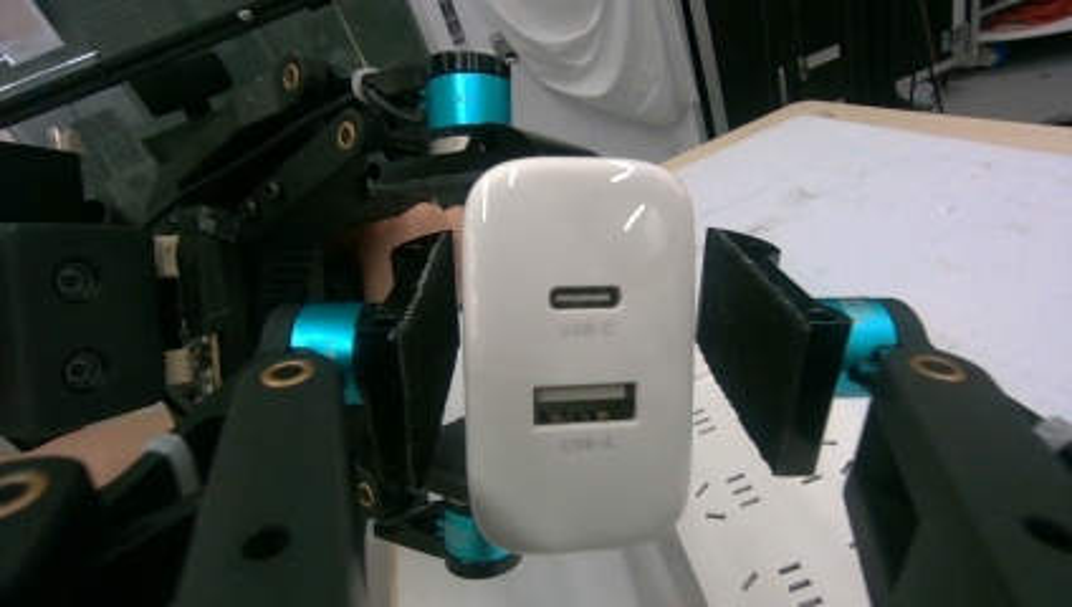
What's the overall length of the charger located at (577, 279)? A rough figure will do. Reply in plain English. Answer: At its longest, the charger located at (577, 279) measures roughly 5 cm.
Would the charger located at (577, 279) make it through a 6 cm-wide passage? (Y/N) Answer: Y
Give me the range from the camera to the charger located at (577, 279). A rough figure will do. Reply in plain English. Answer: The distance from the camera to the charger located at (577, 279) is 6 cm.
